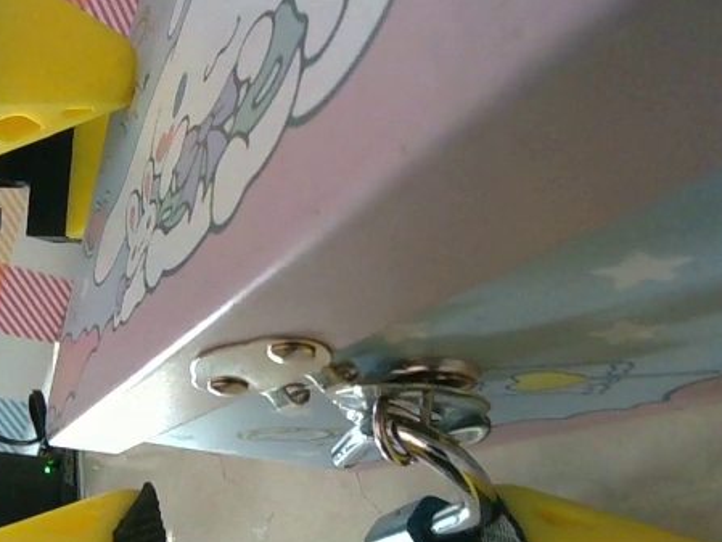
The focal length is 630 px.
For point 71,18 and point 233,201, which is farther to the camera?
point 71,18

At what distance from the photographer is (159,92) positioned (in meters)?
0.112

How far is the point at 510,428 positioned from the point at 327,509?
7.4 centimetres

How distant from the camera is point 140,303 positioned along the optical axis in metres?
0.086

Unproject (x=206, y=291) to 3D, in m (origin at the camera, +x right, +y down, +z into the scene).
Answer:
(-0.016, 0.002, 0.066)

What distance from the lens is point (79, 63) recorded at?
0.133 m

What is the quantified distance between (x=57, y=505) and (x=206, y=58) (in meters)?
0.430

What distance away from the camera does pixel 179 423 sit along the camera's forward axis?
9.9 cm

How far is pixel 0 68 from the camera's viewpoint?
122 mm

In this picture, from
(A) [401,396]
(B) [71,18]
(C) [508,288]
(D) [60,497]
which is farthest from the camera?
(D) [60,497]

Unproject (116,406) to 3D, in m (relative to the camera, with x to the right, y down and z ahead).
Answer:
(-0.037, 0.020, 0.092)

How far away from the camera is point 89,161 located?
0.718 feet

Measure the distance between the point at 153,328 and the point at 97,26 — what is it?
0.090 meters

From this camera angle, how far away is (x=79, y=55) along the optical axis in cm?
13.3

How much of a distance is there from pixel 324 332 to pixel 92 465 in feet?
1.300

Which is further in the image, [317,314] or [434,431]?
[434,431]

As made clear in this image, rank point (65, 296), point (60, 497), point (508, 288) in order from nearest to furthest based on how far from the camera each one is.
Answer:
1. point (508, 288)
2. point (60, 497)
3. point (65, 296)

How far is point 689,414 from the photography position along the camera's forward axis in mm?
96

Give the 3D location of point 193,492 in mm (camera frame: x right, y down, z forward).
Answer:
(-67, 89, 245)

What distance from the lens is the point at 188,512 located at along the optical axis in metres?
0.243

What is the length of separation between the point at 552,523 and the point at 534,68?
6.1 cm

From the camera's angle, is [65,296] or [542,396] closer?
[542,396]
